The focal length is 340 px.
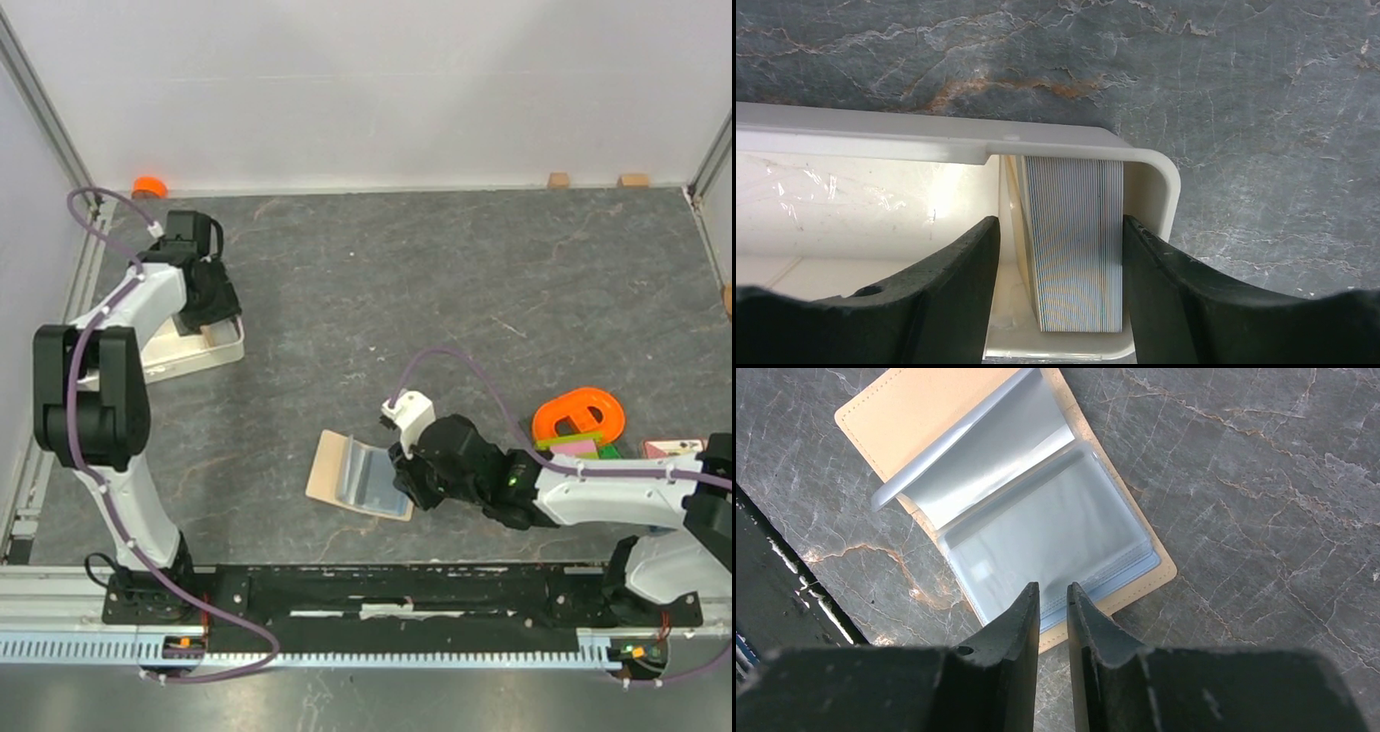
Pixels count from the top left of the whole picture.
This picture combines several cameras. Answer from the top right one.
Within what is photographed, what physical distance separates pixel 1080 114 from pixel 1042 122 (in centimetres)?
2.0

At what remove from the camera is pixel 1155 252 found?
0.099 metres

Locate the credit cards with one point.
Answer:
[1075,251]

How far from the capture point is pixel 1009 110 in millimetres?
170

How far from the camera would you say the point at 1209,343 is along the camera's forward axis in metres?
0.059

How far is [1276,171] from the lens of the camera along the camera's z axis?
0.621 feet

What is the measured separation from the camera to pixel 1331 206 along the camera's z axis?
0.654 ft

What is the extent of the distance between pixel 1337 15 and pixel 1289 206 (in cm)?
10.1

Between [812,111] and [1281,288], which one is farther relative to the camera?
[1281,288]

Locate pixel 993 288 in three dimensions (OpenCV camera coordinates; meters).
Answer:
(-0.025, 0.040, 0.130)

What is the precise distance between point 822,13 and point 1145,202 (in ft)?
0.529

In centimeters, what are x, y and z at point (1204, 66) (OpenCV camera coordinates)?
(7.2, -5.7, 16.6)

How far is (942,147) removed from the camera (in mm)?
110

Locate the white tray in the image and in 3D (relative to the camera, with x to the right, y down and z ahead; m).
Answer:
[1149,168], at (0.033, -0.005, 0.124)

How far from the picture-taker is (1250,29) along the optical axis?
0.161 metres

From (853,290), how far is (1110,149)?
0.146 m

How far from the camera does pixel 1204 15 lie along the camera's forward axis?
158 mm

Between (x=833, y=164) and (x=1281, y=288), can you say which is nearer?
(x=833, y=164)
